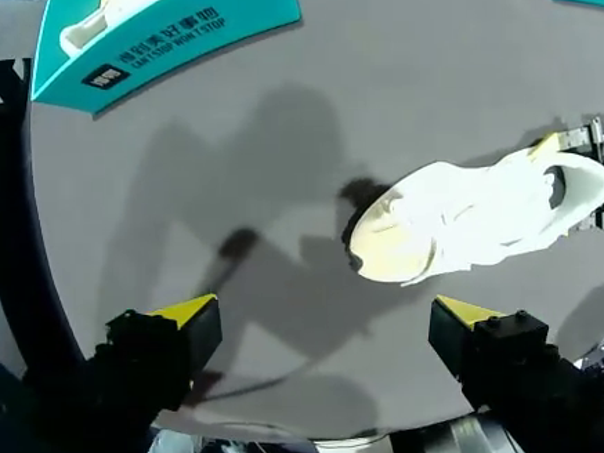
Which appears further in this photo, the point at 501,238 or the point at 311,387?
the point at 311,387

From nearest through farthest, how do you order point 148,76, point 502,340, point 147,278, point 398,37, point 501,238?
point 502,340 → point 501,238 → point 398,37 → point 148,76 → point 147,278

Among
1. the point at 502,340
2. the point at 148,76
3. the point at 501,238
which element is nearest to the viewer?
the point at 502,340

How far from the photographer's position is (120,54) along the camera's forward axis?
25.3cm

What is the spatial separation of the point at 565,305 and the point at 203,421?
2.102 ft

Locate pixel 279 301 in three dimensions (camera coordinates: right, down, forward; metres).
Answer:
(-0.029, 0.095, 0.363)

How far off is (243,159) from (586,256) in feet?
1.655

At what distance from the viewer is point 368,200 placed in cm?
32.3

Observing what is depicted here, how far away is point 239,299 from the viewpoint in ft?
1.223

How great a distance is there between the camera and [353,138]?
1.030ft

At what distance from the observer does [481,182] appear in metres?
0.229

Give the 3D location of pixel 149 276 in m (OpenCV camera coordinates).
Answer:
(-0.231, 0.080, 0.398)

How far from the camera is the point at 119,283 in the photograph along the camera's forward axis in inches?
16.37

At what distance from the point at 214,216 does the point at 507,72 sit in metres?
0.418

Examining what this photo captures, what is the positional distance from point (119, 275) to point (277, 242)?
0.289 metres

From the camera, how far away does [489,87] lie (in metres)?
0.271

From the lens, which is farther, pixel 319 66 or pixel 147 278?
pixel 147 278

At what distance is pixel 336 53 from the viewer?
0.983ft

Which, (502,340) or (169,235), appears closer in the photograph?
(502,340)

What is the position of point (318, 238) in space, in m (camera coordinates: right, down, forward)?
(0.019, 0.014, 0.340)

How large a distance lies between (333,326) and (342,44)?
347mm

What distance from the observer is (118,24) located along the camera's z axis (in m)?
0.200

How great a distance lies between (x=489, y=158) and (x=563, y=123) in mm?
138
